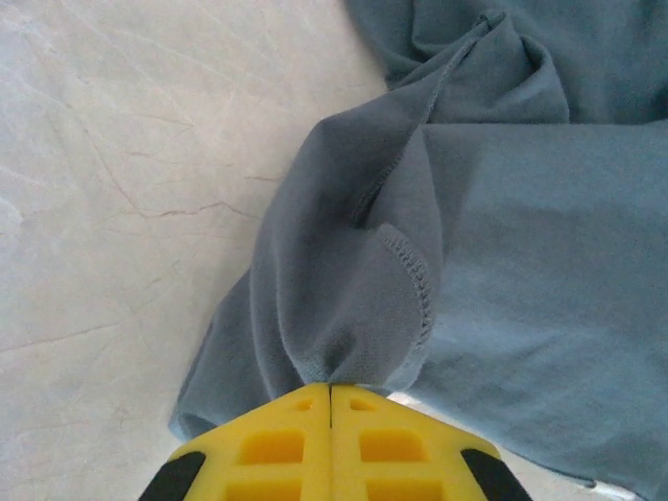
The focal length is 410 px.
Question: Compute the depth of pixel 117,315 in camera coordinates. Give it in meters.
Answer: Relative to the camera, pixel 117,315 sits at a depth of 0.179 meters.

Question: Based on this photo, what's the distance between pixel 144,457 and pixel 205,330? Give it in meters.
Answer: Measured point to point, pixel 144,457 and pixel 205,330 are 0.065 meters apart.

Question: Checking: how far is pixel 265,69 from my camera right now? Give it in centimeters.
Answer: From the lens, pixel 265,69 is about 18.4 centimeters away.

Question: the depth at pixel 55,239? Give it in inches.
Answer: The depth of pixel 55,239 is 6.8 inches.

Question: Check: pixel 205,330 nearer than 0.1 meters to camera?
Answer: No

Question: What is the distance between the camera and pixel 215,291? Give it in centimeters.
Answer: Looking through the camera, pixel 215,291 is about 18.7 centimeters away.

